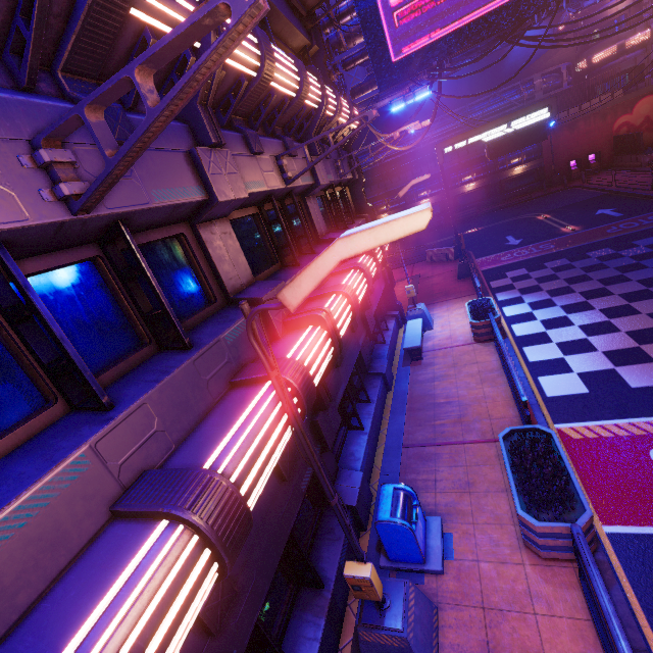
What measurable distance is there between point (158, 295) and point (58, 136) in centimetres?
163

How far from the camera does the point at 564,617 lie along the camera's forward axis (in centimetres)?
469

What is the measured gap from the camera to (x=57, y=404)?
9.73ft

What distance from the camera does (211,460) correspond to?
2928mm

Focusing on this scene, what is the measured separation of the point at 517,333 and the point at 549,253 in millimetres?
9147

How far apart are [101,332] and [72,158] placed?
174cm

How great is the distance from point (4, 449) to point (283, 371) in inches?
99.1

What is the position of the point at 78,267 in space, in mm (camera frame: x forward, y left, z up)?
(3545, 2697, 637)

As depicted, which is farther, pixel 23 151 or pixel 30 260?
pixel 30 260

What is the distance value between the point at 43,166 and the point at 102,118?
0.69 m

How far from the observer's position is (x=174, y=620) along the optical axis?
2.13 metres

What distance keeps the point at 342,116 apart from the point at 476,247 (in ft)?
57.5

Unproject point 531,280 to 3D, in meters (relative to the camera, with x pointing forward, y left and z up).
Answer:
(15.88, -9.95, 2.26)

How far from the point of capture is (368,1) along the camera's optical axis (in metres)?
15.0

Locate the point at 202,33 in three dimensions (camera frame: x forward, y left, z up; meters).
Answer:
(2.13, 0.81, 1.92)

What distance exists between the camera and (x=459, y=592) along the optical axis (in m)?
5.40

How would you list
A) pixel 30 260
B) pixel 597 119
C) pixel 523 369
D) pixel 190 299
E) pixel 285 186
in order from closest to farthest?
pixel 30 260 < pixel 190 299 < pixel 285 186 < pixel 523 369 < pixel 597 119

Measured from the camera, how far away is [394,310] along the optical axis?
15.7m

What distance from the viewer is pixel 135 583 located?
2.08 m

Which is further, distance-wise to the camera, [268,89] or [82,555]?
[268,89]

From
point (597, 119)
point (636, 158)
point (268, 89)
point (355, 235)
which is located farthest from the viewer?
point (597, 119)

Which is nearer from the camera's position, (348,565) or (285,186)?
(348,565)

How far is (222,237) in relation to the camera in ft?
17.9
